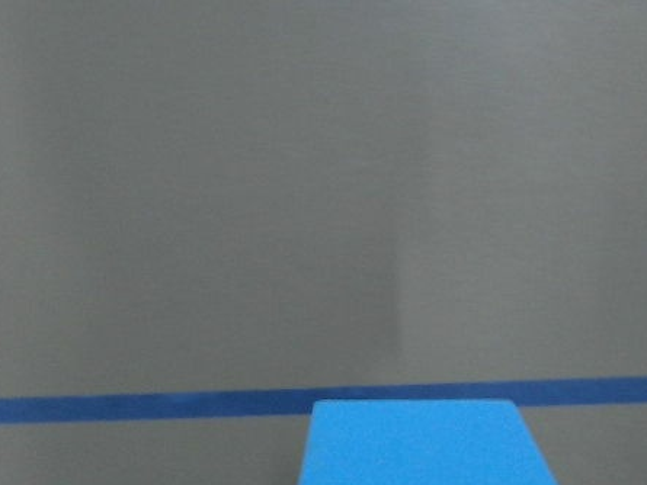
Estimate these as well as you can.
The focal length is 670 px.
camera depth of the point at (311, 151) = 0.260 metres
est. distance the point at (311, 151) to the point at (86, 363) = 0.122 metres
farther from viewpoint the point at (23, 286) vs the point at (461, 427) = the point at (23, 286)
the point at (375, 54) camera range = 0.255 metres
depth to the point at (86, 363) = 0.272 metres
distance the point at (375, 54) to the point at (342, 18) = 0.019 metres
